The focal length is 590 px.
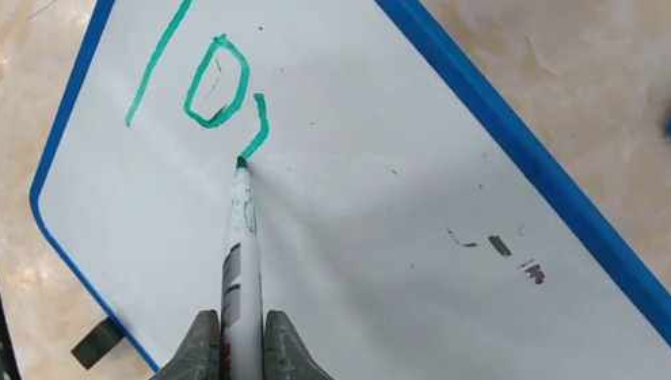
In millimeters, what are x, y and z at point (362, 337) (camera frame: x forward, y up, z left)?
(184, -46, -8)

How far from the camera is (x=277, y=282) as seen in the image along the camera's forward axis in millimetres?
195

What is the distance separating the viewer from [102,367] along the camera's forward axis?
290mm

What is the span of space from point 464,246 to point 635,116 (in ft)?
0.74

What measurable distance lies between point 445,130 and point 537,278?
4.1 cm

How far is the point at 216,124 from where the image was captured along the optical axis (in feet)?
0.58

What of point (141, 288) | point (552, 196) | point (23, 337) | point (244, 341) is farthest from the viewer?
point (23, 337)

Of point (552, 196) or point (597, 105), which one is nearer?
point (552, 196)

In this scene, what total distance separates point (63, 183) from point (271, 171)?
0.389ft

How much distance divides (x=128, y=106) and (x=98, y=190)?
0.164 ft

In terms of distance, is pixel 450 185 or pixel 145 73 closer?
pixel 450 185

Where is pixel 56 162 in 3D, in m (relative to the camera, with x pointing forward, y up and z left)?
(0.237, 0.012, 0.118)

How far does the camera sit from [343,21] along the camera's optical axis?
142 millimetres

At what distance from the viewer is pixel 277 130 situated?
0.549 feet

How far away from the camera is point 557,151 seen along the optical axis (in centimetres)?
32.6

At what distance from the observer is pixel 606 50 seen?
334 mm

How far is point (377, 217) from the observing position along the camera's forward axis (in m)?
0.16

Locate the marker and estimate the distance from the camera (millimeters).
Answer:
(243, 232), 151 millimeters
